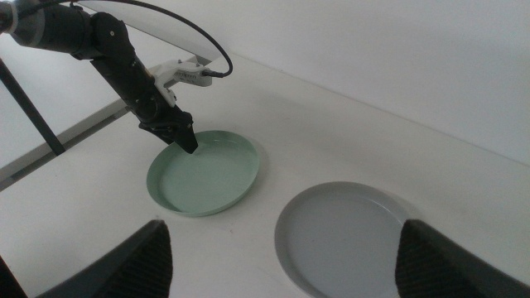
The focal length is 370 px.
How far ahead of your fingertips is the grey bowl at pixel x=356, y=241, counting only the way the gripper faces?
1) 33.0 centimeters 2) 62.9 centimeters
1
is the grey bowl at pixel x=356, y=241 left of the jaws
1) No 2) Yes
1
